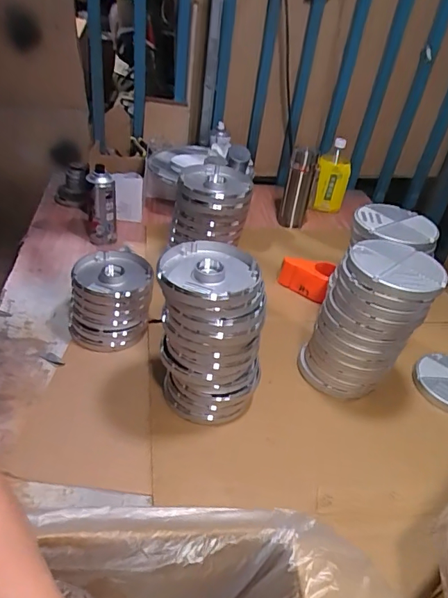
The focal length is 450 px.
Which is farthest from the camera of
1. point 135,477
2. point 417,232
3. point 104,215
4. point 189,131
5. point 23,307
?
point 189,131

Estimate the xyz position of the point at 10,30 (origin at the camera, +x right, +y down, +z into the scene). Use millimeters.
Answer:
(-489, -610, 1066)

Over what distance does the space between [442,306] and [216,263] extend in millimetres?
579

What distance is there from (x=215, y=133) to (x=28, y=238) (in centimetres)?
56.8

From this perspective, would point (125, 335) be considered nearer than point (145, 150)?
Yes

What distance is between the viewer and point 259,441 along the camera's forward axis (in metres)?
0.65

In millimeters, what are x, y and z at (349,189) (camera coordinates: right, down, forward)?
(375, -326, 1403)

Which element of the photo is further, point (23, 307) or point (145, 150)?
point (145, 150)

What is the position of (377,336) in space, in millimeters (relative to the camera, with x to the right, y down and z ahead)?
(220, 54, 656)

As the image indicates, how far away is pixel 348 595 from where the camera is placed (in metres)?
0.31

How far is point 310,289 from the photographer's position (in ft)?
3.07

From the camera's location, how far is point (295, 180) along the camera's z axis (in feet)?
3.88

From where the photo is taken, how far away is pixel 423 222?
0.78 meters

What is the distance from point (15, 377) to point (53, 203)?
1.856ft

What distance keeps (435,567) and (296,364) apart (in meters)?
0.35

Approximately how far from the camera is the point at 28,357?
73.5 centimetres

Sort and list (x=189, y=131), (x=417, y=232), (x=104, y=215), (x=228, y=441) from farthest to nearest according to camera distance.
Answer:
(x=189, y=131), (x=104, y=215), (x=417, y=232), (x=228, y=441)

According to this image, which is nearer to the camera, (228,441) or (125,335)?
(228,441)

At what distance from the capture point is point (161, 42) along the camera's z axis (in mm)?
1225

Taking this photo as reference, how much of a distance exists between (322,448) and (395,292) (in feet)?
0.81

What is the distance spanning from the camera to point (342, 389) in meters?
0.72

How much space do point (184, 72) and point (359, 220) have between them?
2.185ft

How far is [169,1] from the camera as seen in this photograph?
3.606 feet
